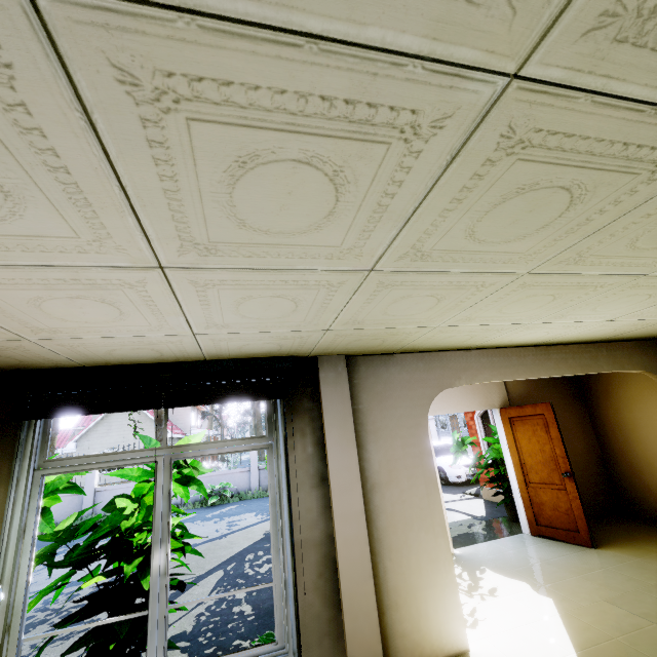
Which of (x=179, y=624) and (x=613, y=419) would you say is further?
(x=613, y=419)

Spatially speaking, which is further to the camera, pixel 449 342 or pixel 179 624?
pixel 179 624

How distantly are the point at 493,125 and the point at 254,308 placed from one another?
1510 millimetres

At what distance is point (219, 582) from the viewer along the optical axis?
5969mm

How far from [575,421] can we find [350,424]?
578 centimetres

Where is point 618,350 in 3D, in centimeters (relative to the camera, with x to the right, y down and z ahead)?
(404, 31, 458)

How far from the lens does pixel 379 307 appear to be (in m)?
2.26

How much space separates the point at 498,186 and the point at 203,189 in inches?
40.3

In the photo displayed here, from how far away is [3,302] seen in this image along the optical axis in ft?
5.29

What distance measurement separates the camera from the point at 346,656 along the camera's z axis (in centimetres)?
275

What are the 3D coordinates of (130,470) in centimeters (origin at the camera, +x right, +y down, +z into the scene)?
(-255, 184, 425)

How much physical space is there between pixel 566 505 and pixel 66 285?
6781 millimetres

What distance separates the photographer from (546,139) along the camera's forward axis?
3.29ft

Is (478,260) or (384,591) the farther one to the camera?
(384,591)

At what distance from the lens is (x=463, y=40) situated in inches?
28.1

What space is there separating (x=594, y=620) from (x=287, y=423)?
356cm

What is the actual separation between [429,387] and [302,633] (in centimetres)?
252

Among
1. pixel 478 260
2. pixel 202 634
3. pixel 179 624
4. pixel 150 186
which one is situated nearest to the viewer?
pixel 150 186

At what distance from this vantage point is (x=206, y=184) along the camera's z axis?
3.37 feet

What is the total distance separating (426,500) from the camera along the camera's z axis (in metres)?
3.32

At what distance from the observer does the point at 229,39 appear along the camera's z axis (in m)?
0.67

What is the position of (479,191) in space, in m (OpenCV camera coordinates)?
(0.55, -0.50, 1.20)

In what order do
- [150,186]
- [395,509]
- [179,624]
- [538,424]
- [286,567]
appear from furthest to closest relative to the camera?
[538,424] → [179,624] → [395,509] → [286,567] → [150,186]
